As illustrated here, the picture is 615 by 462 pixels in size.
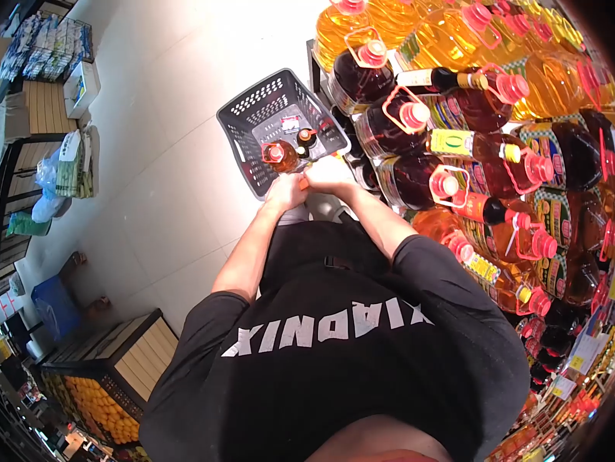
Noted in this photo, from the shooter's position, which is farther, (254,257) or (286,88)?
(286,88)

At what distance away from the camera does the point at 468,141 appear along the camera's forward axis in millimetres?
376

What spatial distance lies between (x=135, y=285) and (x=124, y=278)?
128mm

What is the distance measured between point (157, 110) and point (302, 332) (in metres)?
1.711

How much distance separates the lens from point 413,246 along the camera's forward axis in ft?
1.184

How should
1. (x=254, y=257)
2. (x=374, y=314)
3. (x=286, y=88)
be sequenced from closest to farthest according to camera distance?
1. (x=374, y=314)
2. (x=254, y=257)
3. (x=286, y=88)

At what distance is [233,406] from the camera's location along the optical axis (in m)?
0.157

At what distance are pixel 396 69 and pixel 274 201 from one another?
52.8 centimetres

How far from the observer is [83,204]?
1.438 meters

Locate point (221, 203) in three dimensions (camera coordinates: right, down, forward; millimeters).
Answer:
(-534, -176, 1397)

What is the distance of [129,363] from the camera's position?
971mm

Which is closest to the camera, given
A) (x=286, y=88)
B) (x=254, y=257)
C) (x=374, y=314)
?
(x=374, y=314)

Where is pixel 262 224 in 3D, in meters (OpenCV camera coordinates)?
(-0.093, -0.013, 0.489)

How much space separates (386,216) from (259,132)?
1080mm

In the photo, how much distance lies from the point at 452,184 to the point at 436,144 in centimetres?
11.3

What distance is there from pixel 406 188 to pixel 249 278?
431mm

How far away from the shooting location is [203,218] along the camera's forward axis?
144.2cm

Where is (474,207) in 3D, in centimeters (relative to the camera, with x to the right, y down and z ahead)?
(39.3, -5.8, 44.7)

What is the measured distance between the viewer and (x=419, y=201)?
0.566 meters

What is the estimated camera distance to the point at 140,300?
1610 millimetres

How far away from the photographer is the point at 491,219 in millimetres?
416

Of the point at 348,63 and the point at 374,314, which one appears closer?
the point at 374,314
